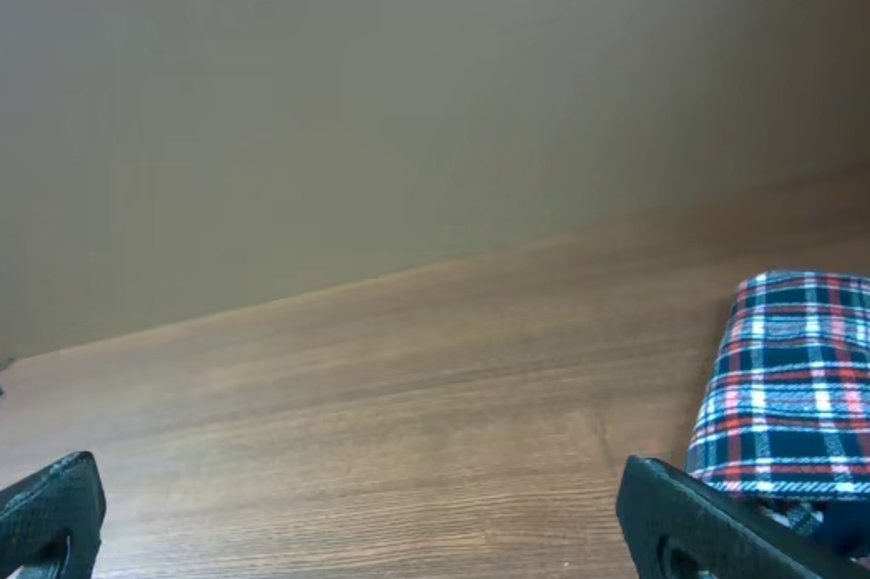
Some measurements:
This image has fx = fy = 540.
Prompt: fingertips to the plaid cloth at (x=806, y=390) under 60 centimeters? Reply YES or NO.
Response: YES

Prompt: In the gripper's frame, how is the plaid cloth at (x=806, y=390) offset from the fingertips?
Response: right by 22.4 centimeters; down by 9.5 centimeters; forward by 15.9 centimeters

